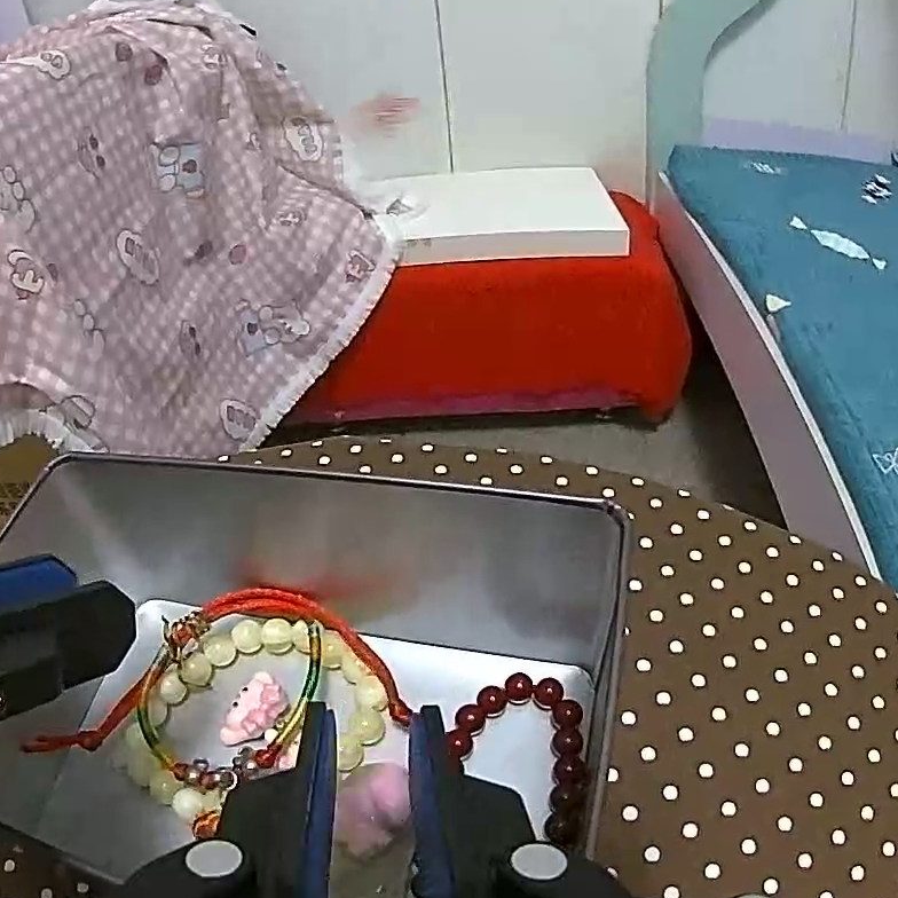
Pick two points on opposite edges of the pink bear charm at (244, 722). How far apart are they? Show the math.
Real size ~ 2.2 cm
Endpoints: (226, 746), (277, 681)
Size in the image = sqrt((277 - 226)**2 + (746 - 681)**2) = 83 px
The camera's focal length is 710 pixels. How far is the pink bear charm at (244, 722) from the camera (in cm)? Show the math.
Depth = focal length * real size / size in the image = 710 * 2.2 / 83 = 18.8 cm
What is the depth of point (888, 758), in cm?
14.8
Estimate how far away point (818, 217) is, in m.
0.870
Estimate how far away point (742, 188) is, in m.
0.942
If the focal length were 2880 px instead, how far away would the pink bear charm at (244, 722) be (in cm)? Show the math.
Depth = focal length * real size / size in the image = 2880 * 2.2 / 83 = 76.3 cm
